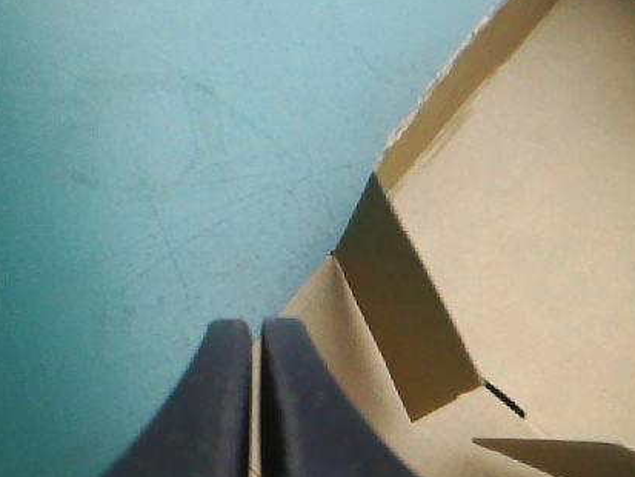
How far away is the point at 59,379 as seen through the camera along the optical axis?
367mm

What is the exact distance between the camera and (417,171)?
0.42 metres

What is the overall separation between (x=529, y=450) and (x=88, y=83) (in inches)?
11.57

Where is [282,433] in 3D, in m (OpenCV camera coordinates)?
(-0.004, 0.022, 0.088)

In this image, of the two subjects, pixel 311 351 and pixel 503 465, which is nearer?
pixel 311 351

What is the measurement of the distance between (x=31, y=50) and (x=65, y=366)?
18.4 centimetres

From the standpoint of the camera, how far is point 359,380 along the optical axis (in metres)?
0.39

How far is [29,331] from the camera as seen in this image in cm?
37.2

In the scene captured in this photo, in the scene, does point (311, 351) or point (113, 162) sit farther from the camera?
point (113, 162)

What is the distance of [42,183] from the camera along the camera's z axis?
39.7cm

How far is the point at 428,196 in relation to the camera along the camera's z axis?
0.42 meters

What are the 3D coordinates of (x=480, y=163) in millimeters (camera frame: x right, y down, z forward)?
(90, -42, 431)

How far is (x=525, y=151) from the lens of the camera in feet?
1.44

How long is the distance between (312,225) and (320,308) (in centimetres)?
4.7

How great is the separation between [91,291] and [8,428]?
74mm

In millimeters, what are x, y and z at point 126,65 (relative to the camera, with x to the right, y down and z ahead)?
(-111, -101, 429)

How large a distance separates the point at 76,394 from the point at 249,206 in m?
0.13

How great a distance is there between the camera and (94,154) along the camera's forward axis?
408 millimetres

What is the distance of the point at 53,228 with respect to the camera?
39.1cm

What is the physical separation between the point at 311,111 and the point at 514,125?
11.6cm

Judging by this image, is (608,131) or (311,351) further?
(608,131)
